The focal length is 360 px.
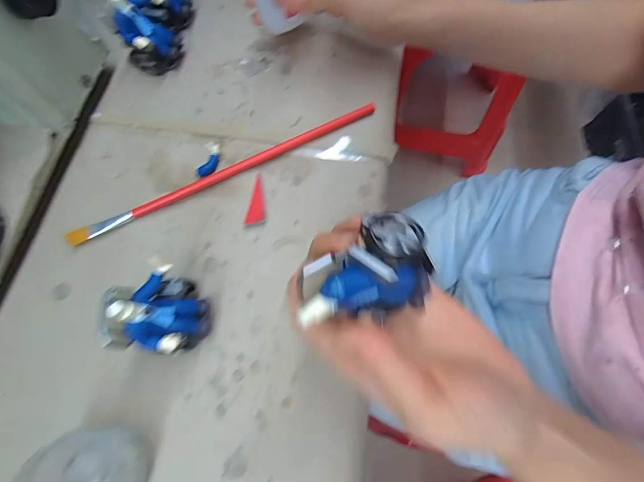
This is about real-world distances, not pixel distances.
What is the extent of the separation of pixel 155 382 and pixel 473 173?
3.394ft

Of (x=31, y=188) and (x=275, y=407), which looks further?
(x=31, y=188)

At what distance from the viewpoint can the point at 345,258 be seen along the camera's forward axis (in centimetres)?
17.2

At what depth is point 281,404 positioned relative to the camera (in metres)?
0.234

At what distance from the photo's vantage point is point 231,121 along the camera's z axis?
309mm

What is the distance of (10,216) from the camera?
10.21 inches

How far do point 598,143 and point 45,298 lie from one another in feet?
4.296

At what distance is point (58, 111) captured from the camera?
277 mm

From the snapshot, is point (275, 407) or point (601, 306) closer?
point (275, 407)

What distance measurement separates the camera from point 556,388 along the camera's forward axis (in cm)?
29.7

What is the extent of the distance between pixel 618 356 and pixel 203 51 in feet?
1.394

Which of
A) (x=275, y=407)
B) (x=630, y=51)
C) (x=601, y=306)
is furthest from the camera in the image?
(x=630, y=51)

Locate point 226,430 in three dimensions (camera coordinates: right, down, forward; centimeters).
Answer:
(-6.2, 12.2, 23.2)

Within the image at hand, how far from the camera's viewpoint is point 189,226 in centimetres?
27.9

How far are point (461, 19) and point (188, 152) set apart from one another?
241 millimetres

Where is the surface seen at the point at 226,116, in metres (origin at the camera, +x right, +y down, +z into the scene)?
(-0.083, -0.108, 0.311)

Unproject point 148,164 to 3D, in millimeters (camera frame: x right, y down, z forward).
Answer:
(-144, -63, 298)

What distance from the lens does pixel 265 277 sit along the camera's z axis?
26.4cm

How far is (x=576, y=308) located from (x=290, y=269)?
22.4cm

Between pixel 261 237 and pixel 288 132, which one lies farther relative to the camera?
pixel 288 132

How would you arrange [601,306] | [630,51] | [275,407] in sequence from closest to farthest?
[275,407]
[601,306]
[630,51]

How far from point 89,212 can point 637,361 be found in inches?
16.41

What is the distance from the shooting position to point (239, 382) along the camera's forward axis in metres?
0.241
